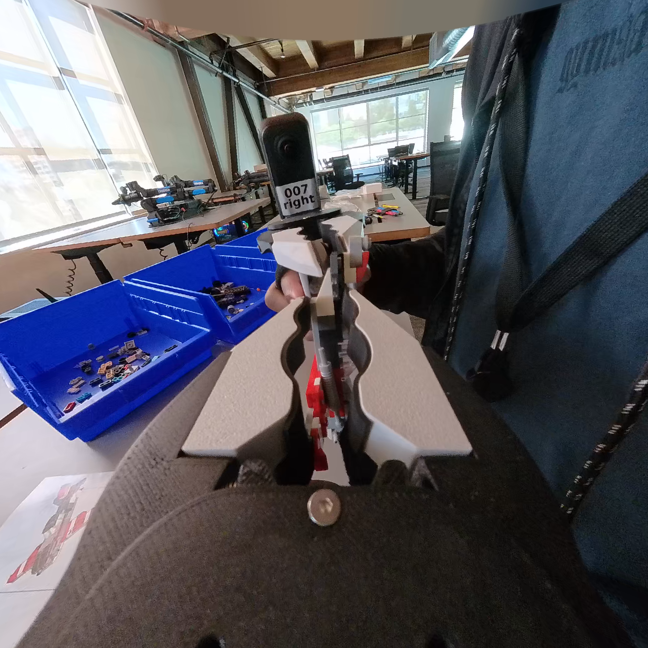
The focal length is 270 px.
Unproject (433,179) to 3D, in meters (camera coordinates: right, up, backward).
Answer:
(0.925, 1.219, -2.297)

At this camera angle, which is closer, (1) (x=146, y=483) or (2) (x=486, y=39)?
(1) (x=146, y=483)

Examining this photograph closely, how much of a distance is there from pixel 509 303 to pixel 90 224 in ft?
12.684

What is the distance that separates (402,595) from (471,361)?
0.216m

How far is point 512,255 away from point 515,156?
56 mm

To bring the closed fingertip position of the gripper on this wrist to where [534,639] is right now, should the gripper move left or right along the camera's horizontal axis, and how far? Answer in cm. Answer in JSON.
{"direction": "right", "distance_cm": 2.8}

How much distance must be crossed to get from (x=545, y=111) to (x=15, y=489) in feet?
1.804

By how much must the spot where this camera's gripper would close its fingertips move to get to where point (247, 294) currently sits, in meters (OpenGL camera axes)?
(-0.178, 0.052, -0.482)

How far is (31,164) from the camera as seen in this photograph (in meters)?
2.399

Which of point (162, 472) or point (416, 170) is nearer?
point (162, 472)

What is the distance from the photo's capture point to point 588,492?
12.4 centimetres

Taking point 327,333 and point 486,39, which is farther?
point 486,39

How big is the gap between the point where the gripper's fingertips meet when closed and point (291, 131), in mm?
171

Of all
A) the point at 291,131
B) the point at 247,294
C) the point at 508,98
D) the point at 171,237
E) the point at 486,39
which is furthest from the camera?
the point at 171,237

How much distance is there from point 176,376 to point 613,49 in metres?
0.485

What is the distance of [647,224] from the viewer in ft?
0.337

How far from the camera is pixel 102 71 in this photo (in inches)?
121.35

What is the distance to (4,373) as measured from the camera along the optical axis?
30.0cm

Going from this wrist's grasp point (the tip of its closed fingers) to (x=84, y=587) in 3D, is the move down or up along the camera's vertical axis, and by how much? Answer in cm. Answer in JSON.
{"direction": "down", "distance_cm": 5.9}

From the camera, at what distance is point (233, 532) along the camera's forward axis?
0.155 feet

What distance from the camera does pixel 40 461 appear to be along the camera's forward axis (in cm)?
31.9

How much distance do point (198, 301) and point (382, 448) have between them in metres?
0.402

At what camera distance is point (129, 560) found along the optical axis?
0.144ft

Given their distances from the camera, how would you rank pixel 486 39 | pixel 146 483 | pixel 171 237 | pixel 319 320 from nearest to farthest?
pixel 146 483 < pixel 319 320 < pixel 486 39 < pixel 171 237

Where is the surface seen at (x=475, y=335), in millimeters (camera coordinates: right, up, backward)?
(123, -9, -220)

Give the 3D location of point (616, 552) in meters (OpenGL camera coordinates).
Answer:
(0.134, -0.105, -0.125)

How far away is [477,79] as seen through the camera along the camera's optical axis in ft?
0.631
